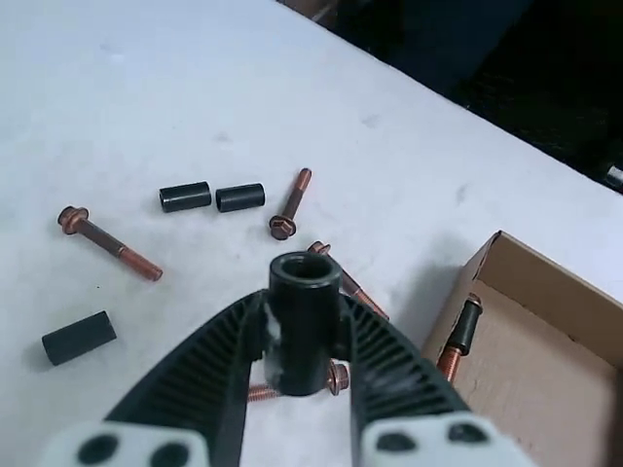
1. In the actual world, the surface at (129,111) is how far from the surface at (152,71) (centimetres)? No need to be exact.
The distance from the surface at (129,111) to the surface at (152,71) is 6 cm.
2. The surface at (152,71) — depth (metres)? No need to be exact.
Seen from the camera, the surface at (152,71) lies at a depth of 0.40 m.
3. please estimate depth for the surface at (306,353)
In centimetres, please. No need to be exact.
Along the camera's viewing axis, the surface at (306,353) is 12 cm out.
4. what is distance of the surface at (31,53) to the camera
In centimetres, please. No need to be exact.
The estimated depth of the surface at (31,53) from the camera is 38 cm.
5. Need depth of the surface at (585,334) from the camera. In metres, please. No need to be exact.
The estimated depth of the surface at (585,334) from the camera is 0.32 m.
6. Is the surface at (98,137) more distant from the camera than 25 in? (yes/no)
no
